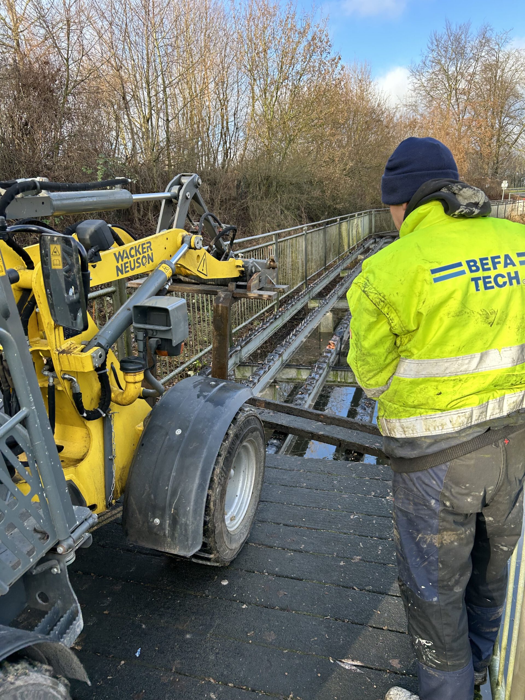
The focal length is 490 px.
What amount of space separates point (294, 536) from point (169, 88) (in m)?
13.3

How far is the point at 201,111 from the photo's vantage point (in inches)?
587

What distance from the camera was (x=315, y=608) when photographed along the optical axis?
249cm

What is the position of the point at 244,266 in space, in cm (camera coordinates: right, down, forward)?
(-17, -75, 436)

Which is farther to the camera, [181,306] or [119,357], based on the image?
[119,357]

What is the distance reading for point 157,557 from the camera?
287 centimetres

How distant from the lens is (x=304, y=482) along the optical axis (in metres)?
3.70

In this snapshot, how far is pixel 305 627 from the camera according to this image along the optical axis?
2381 mm

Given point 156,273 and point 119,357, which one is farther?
point 119,357

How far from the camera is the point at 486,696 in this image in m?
2.09

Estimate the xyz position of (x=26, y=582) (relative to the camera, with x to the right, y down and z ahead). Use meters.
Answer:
(-0.85, 0.84, 1.75)

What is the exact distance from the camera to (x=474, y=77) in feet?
136

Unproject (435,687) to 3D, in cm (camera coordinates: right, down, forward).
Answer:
(67, 130, 187)

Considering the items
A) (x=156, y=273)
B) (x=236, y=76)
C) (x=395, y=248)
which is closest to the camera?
(x=395, y=248)

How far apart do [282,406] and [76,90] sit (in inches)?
334

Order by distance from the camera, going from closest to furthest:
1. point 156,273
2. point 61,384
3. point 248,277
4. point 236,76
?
point 61,384 < point 156,273 < point 248,277 < point 236,76

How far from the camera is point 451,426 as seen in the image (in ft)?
5.70

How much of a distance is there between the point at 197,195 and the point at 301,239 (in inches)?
333

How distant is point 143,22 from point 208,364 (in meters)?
10.1

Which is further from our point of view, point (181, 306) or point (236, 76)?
point (236, 76)

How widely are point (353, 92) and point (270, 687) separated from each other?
105 feet

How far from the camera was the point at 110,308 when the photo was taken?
5.46 m

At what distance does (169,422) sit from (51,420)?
60cm
